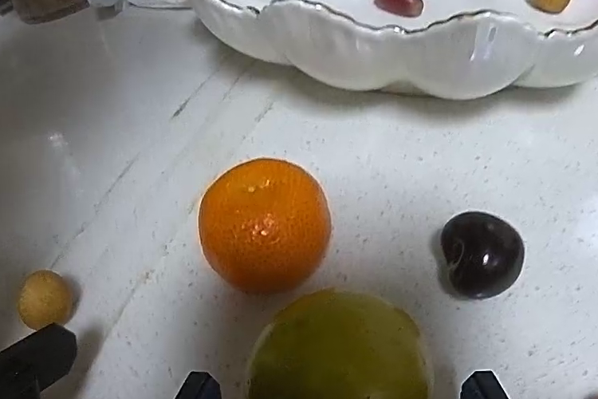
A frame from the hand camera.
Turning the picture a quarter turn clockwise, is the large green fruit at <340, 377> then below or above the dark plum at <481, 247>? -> Above
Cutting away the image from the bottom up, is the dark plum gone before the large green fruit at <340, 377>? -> No
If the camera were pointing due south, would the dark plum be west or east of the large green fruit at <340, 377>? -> West
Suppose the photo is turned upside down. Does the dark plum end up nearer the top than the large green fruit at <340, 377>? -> No
